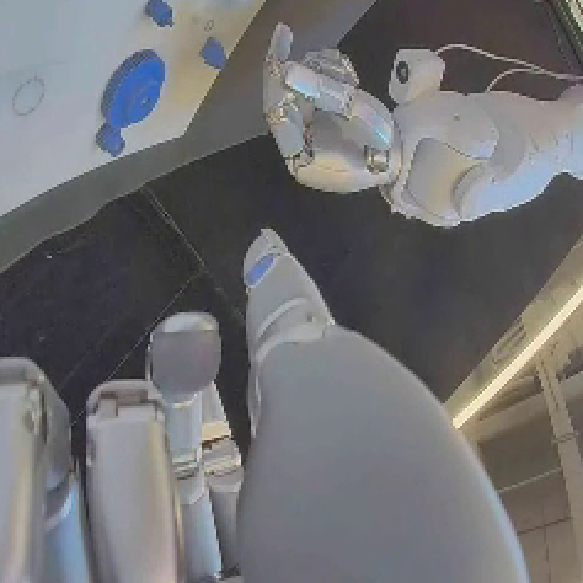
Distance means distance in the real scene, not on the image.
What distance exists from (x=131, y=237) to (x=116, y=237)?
3.4 cm

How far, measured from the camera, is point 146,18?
0.680 feet

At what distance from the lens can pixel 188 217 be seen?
0.815m

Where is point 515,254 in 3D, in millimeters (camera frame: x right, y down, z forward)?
(869, -150, 1140)

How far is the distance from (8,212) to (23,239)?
51 millimetres

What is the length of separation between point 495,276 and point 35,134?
1366 millimetres

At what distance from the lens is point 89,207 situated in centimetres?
33.5

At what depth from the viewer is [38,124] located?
182 mm

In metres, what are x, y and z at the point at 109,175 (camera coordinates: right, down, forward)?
(-0.197, -0.109, 0.330)

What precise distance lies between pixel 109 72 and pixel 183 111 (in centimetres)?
16.3

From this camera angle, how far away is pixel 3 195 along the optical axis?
0.190 meters

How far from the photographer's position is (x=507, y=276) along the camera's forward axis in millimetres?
1159

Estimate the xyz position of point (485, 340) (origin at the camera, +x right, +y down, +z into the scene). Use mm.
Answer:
(787, 131, 1206)

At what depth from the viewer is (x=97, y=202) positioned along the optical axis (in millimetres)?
345

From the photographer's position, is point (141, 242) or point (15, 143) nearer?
point (15, 143)

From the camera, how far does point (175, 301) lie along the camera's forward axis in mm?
737

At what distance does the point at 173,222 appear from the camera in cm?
78.7

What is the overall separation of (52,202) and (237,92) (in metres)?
0.299

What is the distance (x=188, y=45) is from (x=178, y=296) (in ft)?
1.740
